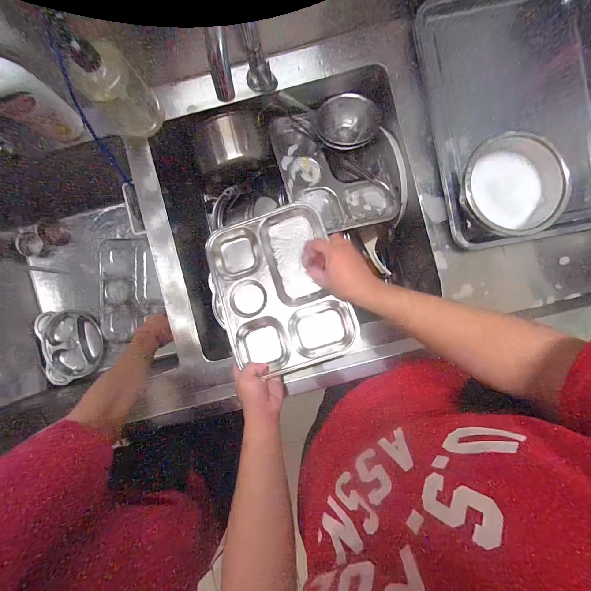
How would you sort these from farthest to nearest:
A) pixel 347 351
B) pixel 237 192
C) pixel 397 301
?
1. pixel 237 192
2. pixel 347 351
3. pixel 397 301

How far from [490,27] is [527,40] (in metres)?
0.075

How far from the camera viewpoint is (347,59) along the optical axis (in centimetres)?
57.6

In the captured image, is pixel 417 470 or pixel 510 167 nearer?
pixel 417 470

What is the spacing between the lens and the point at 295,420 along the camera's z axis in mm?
663

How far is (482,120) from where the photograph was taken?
1.874ft

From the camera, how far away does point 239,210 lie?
2.182ft

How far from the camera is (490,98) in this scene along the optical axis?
0.569m

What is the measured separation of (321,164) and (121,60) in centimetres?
39.5

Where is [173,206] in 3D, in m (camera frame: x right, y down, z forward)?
(-0.260, -0.189, 0.607)

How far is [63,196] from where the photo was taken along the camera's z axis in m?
0.768

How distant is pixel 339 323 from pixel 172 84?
56.5 centimetres

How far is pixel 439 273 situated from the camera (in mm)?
574

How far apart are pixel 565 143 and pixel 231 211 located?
0.696 m

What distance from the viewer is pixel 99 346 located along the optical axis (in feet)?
2.726

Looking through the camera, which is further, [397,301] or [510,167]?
[510,167]

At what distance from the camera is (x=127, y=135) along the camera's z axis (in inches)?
21.49

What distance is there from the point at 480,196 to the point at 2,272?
1207 mm

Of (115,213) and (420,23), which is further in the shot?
(115,213)

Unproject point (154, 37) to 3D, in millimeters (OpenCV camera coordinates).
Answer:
(-249, -454, 503)

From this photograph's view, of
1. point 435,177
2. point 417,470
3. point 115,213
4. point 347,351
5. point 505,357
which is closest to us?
point 417,470

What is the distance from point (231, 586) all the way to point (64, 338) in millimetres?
793

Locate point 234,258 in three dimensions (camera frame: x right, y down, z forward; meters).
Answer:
(-0.123, -0.075, 0.576)
